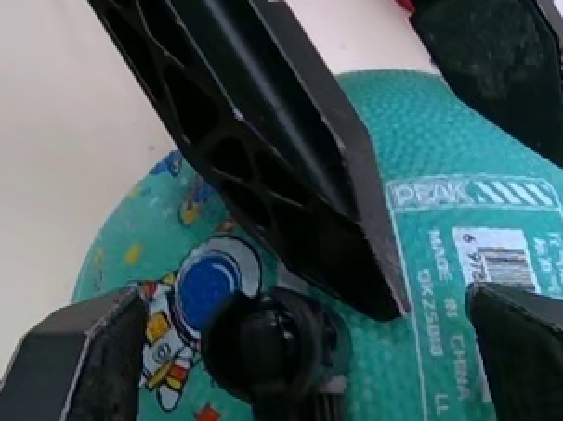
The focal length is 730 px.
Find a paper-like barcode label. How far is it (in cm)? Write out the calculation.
Location: (491, 255)
Endpoints: (459, 260), (530, 260)
Apparent size = 530 - 459 = 71 px
Actual size: about 1.3 cm
Depth = focal length * actual size / apparent size = 730 * 1.3 / 71 = 13.4 cm
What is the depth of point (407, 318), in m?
0.116
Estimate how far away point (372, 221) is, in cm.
11.3
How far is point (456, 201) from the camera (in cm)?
13.1
